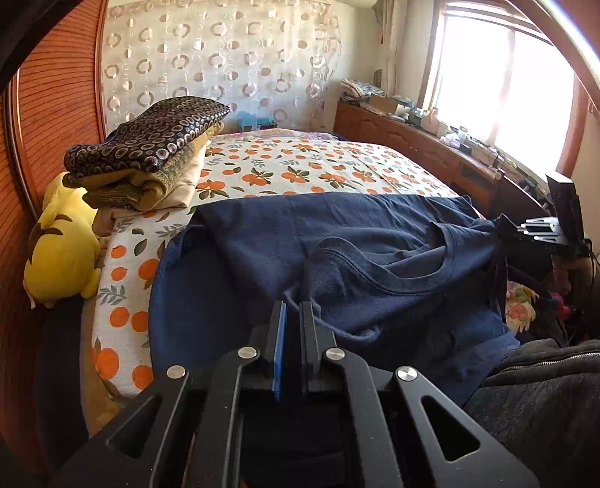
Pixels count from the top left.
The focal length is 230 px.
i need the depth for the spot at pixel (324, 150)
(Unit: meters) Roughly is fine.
0.48
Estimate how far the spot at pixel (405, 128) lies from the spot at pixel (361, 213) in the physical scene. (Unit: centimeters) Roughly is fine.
166
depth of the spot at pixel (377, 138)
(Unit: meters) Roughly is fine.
1.73
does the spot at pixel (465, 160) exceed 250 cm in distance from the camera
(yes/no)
No.
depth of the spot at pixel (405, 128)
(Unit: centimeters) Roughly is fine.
144
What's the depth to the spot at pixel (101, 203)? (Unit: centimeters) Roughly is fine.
22
